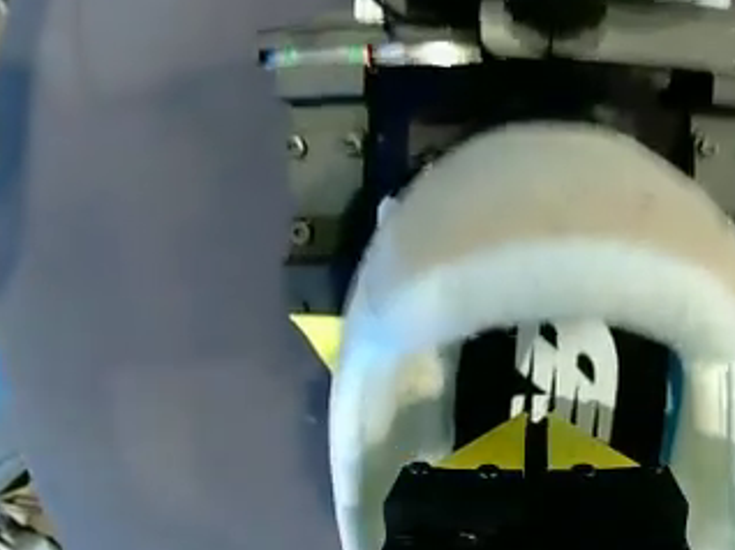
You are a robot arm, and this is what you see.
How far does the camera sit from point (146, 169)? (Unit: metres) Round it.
About 0.19 metres

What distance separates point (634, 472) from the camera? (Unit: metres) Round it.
About 0.08 metres

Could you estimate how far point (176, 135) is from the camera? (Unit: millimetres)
About 189 millimetres

